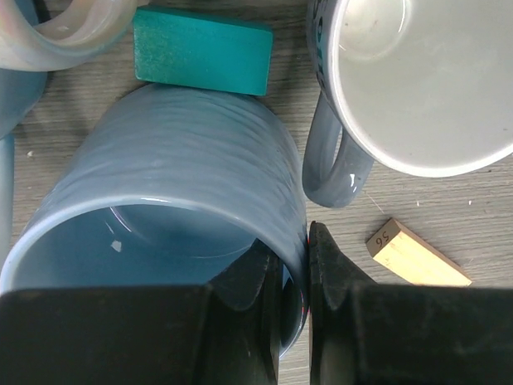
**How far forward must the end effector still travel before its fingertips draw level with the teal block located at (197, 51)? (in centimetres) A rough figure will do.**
4 cm ahead.

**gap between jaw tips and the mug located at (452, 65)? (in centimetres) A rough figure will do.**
About 9 cm.

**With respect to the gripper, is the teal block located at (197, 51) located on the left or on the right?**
Left, as far as I can tell.

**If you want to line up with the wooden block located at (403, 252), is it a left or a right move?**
I'd say right.

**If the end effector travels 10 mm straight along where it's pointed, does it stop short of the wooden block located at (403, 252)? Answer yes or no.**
Yes

